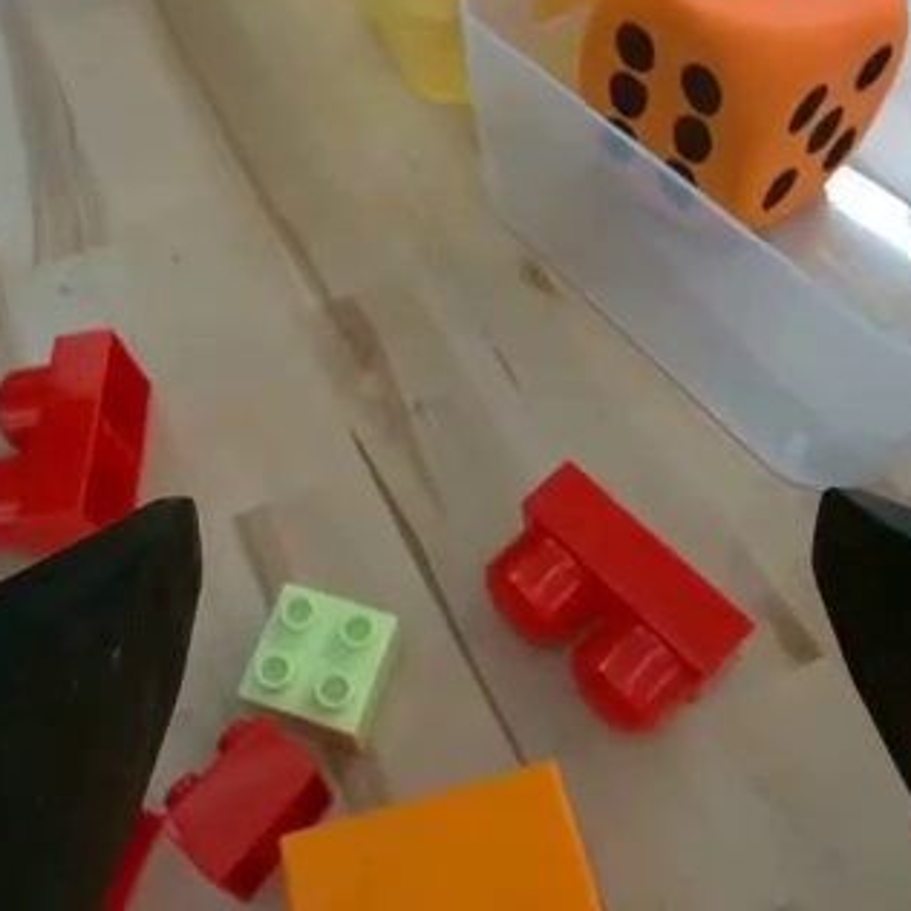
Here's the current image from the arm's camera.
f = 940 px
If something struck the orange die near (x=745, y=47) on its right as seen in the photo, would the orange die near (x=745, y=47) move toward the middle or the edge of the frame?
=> The middle
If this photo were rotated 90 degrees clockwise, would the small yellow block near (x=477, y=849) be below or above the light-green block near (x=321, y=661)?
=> Below
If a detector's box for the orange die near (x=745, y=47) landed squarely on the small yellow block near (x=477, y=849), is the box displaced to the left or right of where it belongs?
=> Left
